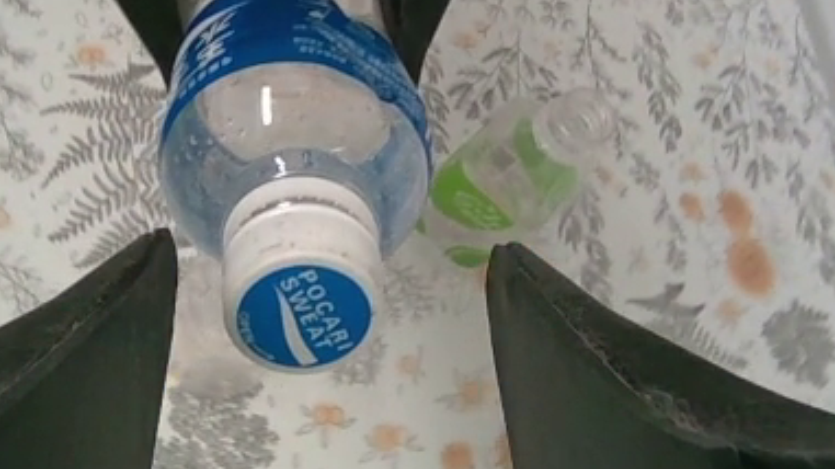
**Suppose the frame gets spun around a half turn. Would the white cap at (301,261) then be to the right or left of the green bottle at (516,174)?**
Right

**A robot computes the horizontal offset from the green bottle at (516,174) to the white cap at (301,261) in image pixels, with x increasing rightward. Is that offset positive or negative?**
Negative

